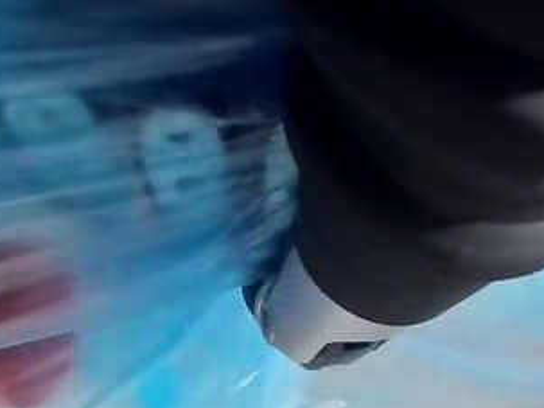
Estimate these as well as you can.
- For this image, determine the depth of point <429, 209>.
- The camera is 7cm from point <429, 209>.
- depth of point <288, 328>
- Point <288, 328> sits about 10cm away.
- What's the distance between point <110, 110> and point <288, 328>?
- Approximately 5cm.
